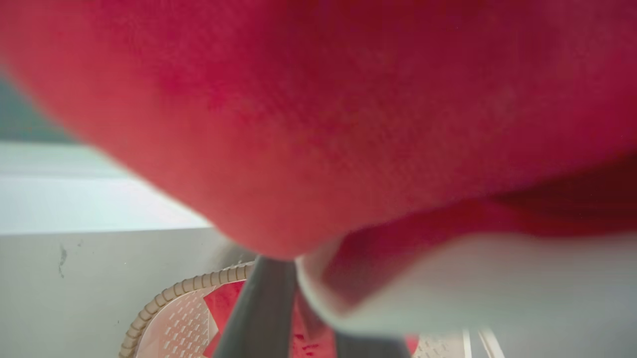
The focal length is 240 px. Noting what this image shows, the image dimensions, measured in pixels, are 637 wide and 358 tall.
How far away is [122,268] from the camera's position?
1.013ft

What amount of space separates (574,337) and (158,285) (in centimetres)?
64.5

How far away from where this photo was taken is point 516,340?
1.182ft

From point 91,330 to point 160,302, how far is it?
0.713 ft

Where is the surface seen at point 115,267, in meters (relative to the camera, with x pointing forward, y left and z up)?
(0.308, 0.258, -0.122)

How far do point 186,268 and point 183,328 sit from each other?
9.7 cm

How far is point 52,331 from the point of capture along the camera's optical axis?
11.43 inches

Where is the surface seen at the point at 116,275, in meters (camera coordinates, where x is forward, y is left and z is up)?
(0.307, 0.256, -0.132)

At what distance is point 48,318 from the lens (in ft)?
0.96

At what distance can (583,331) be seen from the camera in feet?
1.23

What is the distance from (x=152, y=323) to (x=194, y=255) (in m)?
0.13

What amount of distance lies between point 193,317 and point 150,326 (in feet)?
0.22

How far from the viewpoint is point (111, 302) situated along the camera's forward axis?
303 millimetres

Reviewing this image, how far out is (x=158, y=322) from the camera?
7.93 inches

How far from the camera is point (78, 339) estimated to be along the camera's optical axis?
0.961 ft

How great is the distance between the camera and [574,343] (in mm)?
372

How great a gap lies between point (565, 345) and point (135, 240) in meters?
0.67

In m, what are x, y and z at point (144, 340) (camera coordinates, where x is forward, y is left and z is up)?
(0.188, 0.136, -0.133)
